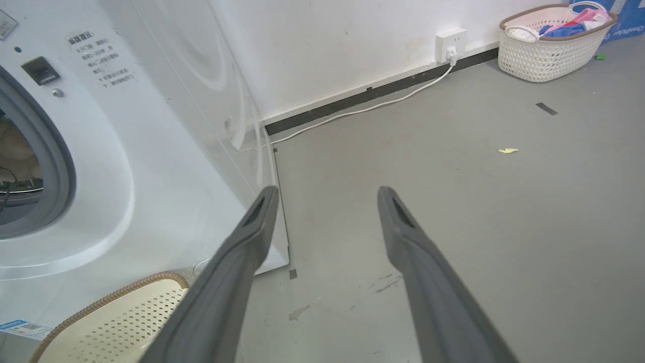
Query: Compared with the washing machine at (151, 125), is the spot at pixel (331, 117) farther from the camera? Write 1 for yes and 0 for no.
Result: 1
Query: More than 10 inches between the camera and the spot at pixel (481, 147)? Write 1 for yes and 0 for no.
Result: 1
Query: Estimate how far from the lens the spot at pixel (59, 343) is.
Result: 16.8 inches
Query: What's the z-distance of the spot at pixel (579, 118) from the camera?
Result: 26.7 inches
